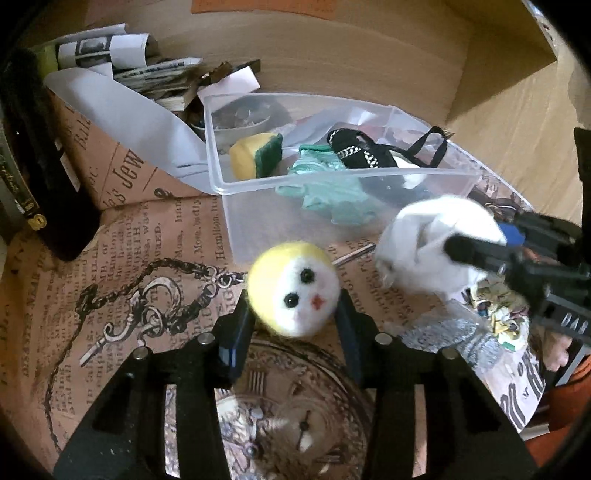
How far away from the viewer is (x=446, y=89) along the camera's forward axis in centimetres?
32.6

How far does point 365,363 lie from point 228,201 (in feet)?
0.295

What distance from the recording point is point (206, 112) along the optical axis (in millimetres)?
153

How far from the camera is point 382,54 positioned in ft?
0.879

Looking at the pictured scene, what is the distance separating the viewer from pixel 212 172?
0.102 m

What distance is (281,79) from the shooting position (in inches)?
11.19

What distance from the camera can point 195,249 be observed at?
0.160 metres

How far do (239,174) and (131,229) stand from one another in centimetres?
10.9

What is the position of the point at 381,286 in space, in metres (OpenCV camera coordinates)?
(0.064, 0.035, 0.157)

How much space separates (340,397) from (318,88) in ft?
1.278

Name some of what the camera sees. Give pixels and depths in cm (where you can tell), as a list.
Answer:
- grey knit cloth (451, 332)
- wooden wall (369, 48)
- printed paper (111, 259): 14.0 cm
- flowered cloth (499, 307)
- yellow-green sponge (255, 155): 17.9 cm
- teal cloth (325, 185): 11.7 cm

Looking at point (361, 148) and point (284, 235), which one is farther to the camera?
point (361, 148)

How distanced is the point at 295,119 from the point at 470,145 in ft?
1.257

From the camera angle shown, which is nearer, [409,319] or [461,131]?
[409,319]

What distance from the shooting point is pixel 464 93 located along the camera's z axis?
309 mm

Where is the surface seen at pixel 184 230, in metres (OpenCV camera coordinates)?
(-0.091, -0.007, 0.171)

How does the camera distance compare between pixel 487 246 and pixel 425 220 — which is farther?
pixel 425 220

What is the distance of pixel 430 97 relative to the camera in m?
0.342
